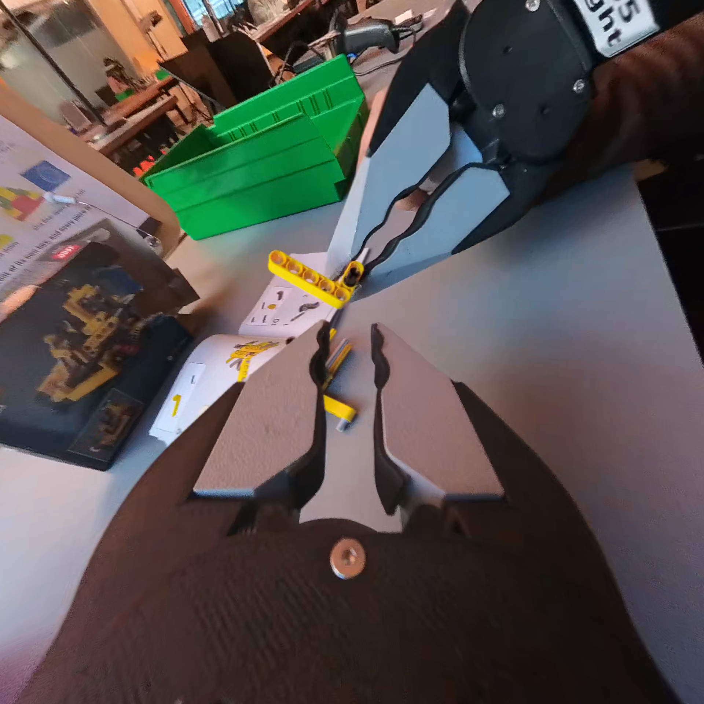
From this vantage point, how far off is the open instruction booklet located at (274, 308)? A rough figure will do. about 293mm
between the spot at pixel (61, 266) and the green plastic bin located at (259, 171) which is further from camera the green plastic bin located at (259, 171)
Please verify whether the lens is less than 59mm from the black pin located at (352, 275). Yes or no? no
Is the spot at pixel (414, 94) out past 70mm from the camera? Yes or no? yes
Is the grey worktop located at (514, 343) in excess of 100mm from the lens? Yes or no? yes
In the actual world, the black pin located at (352, 275) is how far from the grey worktop located at (514, 343)? A rough figure will do. about 117mm
